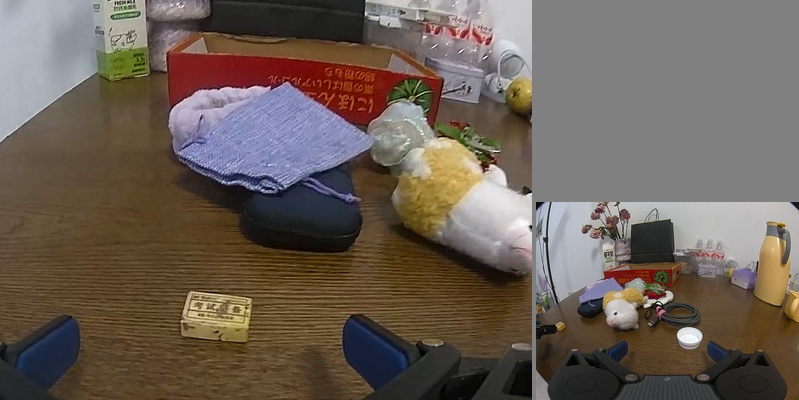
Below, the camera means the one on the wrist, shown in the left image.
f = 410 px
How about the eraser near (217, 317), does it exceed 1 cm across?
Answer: yes
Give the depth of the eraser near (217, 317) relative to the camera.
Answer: Close to 183 mm.
